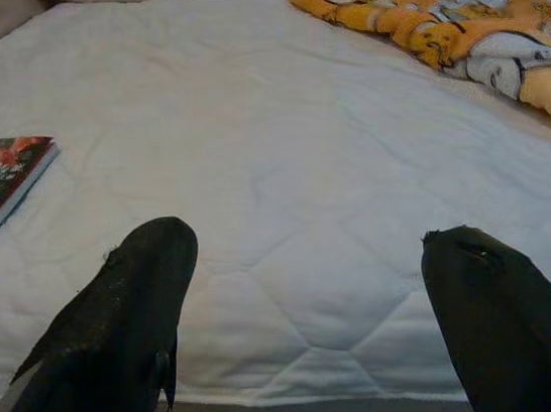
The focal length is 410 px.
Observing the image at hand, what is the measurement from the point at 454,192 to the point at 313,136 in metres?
0.19

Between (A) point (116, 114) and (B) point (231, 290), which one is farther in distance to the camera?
(A) point (116, 114)

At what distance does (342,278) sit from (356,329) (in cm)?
4.6

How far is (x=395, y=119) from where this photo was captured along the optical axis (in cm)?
55.7

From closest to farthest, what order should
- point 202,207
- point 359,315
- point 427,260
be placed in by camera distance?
1. point 427,260
2. point 359,315
3. point 202,207

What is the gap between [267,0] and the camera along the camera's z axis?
3.464 feet

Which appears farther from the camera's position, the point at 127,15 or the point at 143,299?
the point at 127,15

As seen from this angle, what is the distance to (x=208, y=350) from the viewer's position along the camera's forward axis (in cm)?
35.8

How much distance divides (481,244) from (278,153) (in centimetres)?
43.3

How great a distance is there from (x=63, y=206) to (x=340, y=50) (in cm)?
54.8

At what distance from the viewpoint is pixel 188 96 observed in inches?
25.77

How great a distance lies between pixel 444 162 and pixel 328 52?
0.38 meters

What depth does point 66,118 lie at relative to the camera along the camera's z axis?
619 mm

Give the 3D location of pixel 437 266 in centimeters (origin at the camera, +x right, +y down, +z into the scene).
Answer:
(3.7, 1.4, 9.4)

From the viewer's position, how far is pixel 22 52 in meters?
0.88

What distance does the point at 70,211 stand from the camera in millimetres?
450

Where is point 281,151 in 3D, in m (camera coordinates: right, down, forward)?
(0.007, -0.066, 0.513)

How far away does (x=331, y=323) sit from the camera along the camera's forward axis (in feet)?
1.18

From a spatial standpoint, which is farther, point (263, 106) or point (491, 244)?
point (263, 106)

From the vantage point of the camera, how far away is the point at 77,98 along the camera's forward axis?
67.8 cm

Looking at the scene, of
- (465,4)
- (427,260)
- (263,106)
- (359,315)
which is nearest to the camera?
(427,260)

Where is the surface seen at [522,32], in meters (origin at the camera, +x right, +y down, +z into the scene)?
(0.335, -0.236, 0.563)

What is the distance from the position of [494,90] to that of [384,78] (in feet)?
0.53
